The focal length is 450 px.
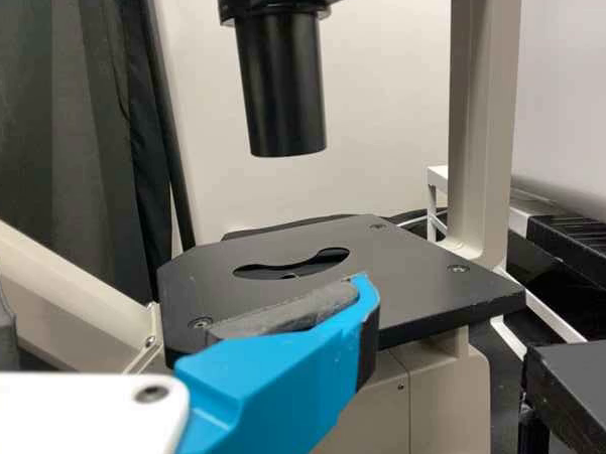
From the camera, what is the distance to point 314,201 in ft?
3.405

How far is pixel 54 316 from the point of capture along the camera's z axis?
0.216 metres

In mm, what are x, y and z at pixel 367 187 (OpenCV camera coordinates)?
(148, -90, 1038)

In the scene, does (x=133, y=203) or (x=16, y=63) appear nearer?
(x=16, y=63)

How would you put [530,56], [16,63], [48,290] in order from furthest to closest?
1. [16,63]
2. [530,56]
3. [48,290]

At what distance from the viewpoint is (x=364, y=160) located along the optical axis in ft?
3.326

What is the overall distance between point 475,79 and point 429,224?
591 mm

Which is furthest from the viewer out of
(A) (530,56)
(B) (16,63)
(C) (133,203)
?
(C) (133,203)

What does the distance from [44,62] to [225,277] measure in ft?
2.368

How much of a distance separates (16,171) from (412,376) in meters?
0.833

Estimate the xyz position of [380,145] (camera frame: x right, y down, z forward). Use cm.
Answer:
(17.2, -18.1, 100.5)

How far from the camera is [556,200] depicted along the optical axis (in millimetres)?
395

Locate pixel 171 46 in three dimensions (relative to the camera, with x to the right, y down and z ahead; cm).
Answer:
(-25.5, -35.1, 89.0)

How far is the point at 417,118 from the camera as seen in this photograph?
99.2cm

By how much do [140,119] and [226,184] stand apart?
0.215m

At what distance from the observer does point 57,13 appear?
781 millimetres

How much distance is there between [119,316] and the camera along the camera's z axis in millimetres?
237

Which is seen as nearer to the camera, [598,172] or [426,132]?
[598,172]

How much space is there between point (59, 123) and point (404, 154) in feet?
2.284

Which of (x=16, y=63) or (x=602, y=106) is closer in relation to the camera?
(x=602, y=106)

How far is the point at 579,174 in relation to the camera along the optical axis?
351mm

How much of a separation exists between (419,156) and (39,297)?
0.919m

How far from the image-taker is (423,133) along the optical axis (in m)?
1.005
